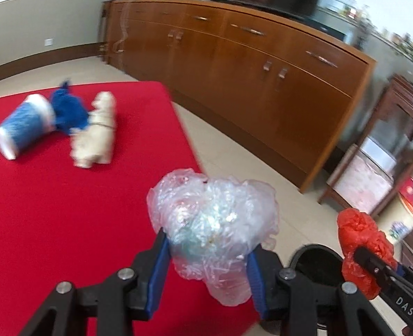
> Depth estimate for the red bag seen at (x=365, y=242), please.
17.0 centimetres
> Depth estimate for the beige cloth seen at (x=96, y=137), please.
24.2 centimetres
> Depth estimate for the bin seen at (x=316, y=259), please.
51.8 centimetres
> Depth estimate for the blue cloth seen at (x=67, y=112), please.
27.6 centimetres
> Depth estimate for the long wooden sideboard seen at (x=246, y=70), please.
102.0 centimetres
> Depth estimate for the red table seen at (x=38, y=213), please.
17.1 centimetres
